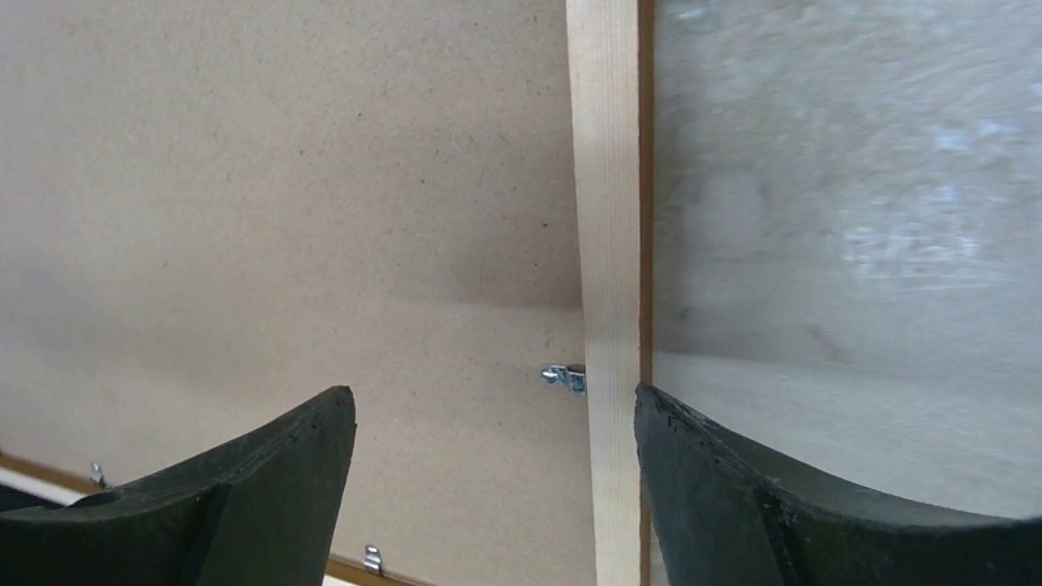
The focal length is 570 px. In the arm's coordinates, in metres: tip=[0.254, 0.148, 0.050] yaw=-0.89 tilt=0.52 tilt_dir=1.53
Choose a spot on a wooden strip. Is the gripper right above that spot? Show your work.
Wooden strip: at (605, 28)
Going straight down, the gripper lands at: (539, 335)
Offset right in the picture ≈ 0.015 m
Offset up in the picture ≈ 0.087 m
Picture right, in the arm's axes = (cos(yaw), sin(yaw)) = (cos(-0.89), sin(-0.89)) = (0.629, -0.777)
Picture up, in the arm's axes = (-sin(yaw), cos(yaw)) = (0.777, 0.629)
Move = offset right × picture right + offset up × picture up = 0.015 × (0.629, -0.777) + 0.087 × (0.777, 0.629) = (0.077, 0.043) m
Target = tip + move = (0.254, 0.148) + (0.077, 0.043) = (0.331, 0.191) m
Distance to move = √(0.077² + 0.043²) = 0.088 m
Lined up (within 0.02 m)? 0.088 ≥ 0.02, so no
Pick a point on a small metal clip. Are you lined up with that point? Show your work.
Small metal clip: at (371, 561)
Going straight down, the gripper lands at: (539, 335)
Offset right in the picture ≈ -0.080 m
Offset up in the picture ≈ -0.146 m
Picture right, in the arm's axes = (cos(yaw), sin(yaw)) = (cos(-0.89), sin(-0.89)) = (0.629, -0.777)
Picture up, in the arm's axes = (-sin(yaw), cos(yaw)) = (0.777, 0.629)
Move = offset right × picture right + offset up × picture up = -0.080 × (0.629, -0.777) + (-0.146) × (0.777, 0.629) = (-0.164, -0.030) m
Target = tip + move = (0.254, 0.148) + (-0.164, -0.030) = (0.090, 0.118) m
Distance to move = √((-0.164)² + (-0.030)²) = 0.167 m
Lined up (within 0.02 m)? 0.167 ≥ 0.02, so no
